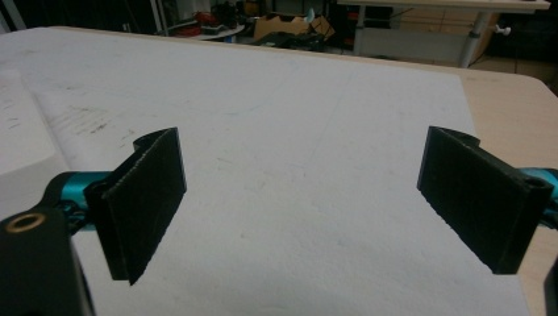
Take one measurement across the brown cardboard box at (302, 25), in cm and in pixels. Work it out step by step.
Physical size ≈ 67.6 cm
Edge pixels: (255, 27), (329, 25)
Apparent size = √((329 - 255)² + (27 - 25)²) = 74 px
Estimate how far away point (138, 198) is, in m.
0.071
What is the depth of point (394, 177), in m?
0.199
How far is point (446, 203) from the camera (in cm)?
9.0
